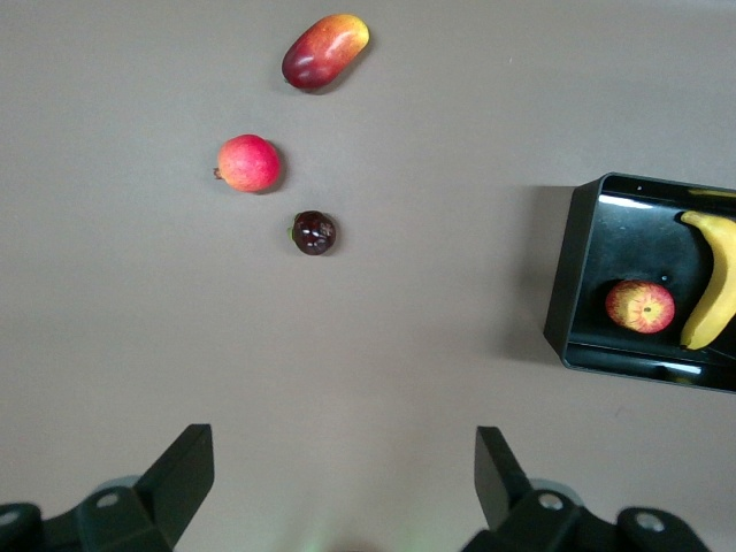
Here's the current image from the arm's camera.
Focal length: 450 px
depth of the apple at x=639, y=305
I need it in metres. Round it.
0.57 m
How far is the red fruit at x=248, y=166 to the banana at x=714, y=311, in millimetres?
646 mm
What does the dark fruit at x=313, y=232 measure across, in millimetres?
60 mm
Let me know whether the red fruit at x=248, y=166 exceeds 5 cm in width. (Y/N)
Y
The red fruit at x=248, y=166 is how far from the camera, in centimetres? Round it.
57 cm
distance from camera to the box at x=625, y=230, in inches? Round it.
24 in
